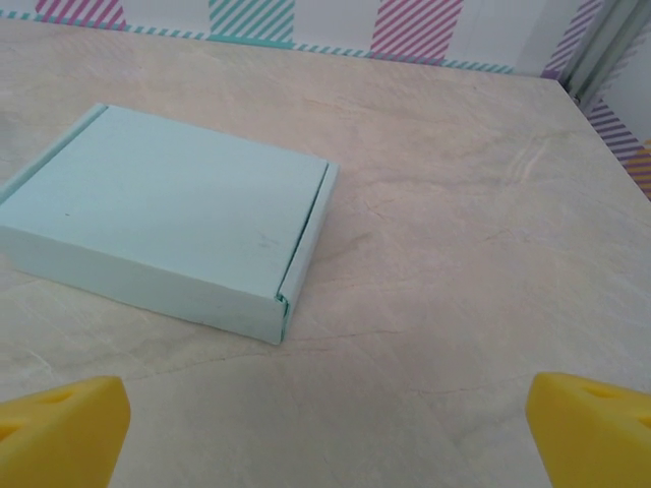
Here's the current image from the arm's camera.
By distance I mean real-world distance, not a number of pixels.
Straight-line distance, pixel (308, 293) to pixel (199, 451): 9.5 centimeters.
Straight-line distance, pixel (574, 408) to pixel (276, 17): 44.6 centimeters.
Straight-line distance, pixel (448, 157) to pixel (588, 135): 16.1 centimeters.
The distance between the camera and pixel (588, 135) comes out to 37.4 centimeters.
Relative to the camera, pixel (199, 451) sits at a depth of 16.9 centimeters.
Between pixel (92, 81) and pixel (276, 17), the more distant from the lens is pixel (276, 17).
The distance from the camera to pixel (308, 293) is 22.6 centimeters.
